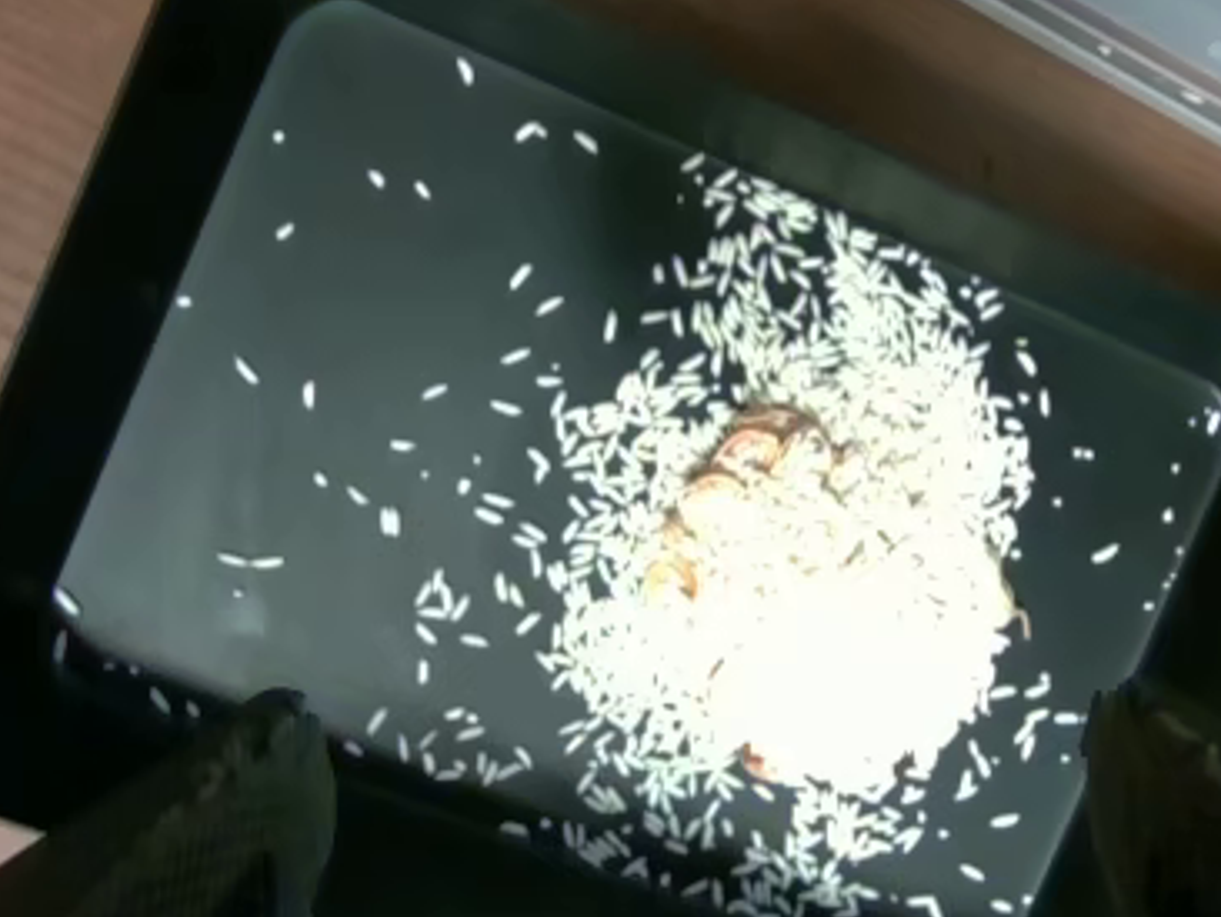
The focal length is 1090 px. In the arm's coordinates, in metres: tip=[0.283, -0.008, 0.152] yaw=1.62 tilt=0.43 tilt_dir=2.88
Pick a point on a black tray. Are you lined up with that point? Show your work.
Black tray: pixel (315, 21)
Going straight down, the gripper lands at: (597, 472)
Gap right in the image: about -0.063 m
Gap up in the image: about 0.101 m
Image right, in the arm's axes = (cos(yaw), sin(yaw)) = (cos(1.62), sin(1.62)) = (-0.049, 0.999)
Image up, in the arm's axes = (-sin(yaw), cos(yaw)) = (-0.999, -0.049)
Move = gap right * image right + gap up * image up = -0.063 * (-0.049, 0.999) + 0.101 * (-0.999, -0.049) = (-0.098, -0.068) m
New position = tip + move = (0.283, -0.008) + (-0.098, -0.068) = (0.185, -0.076) m
Length of the move = sqrt((-0.098)^2 + (-0.068)^2) = 0.119 m
Lined up (within 0.02 m)? 0.119 >= 0.02, so no
